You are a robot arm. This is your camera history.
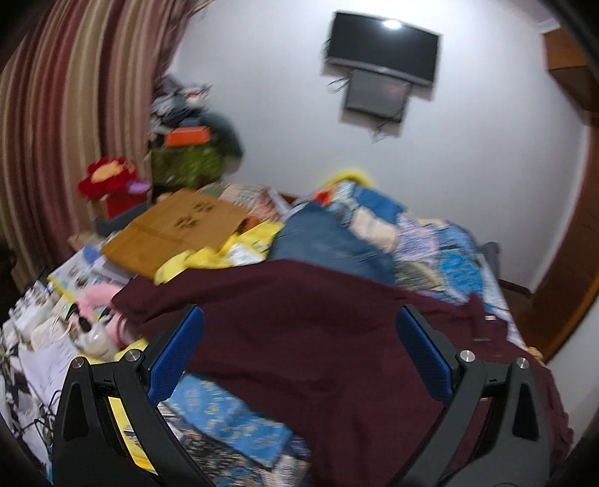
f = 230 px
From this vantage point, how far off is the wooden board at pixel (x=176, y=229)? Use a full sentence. The wooden board at pixel (x=176, y=229) sits 62.7 centimeters from the camera.
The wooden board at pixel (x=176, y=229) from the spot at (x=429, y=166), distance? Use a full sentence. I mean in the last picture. A straight line from the wooden board at pixel (x=176, y=229) to the spot at (x=429, y=166) would be 149.1 centimeters long.
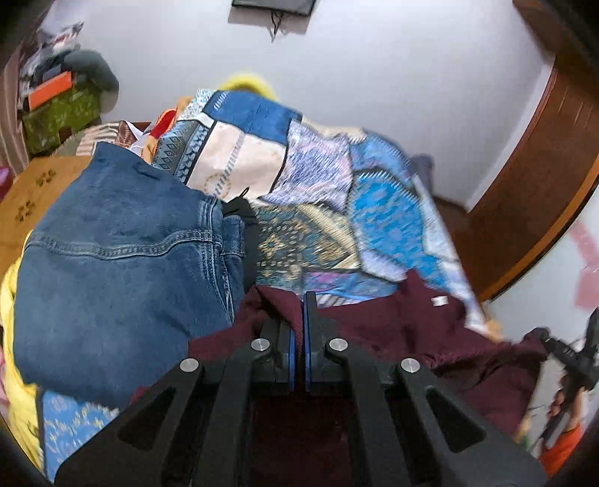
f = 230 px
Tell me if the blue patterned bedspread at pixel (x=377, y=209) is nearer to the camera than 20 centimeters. No
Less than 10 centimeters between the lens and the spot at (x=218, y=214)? No
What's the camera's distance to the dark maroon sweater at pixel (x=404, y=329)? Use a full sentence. By my estimate, the dark maroon sweater at pixel (x=404, y=329) is 22.5 centimeters from the camera.
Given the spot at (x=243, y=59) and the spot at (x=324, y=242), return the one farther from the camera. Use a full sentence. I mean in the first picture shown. Comparing how far the spot at (x=243, y=59) and the spot at (x=324, y=242) are from the camera, the farther is the spot at (x=243, y=59).
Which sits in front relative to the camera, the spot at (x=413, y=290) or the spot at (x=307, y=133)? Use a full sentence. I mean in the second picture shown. Measured from the camera, the closer of the spot at (x=413, y=290) and the spot at (x=307, y=133) is the spot at (x=413, y=290).
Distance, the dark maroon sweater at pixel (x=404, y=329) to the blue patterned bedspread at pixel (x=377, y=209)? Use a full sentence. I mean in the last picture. From the dark maroon sweater at pixel (x=404, y=329) to the blue patterned bedspread at pixel (x=377, y=209) it is 26.3 centimeters.
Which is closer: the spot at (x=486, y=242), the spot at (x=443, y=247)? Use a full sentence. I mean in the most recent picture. Comparing the spot at (x=486, y=242) and the spot at (x=443, y=247), the smaller distance from the camera belongs to the spot at (x=443, y=247).
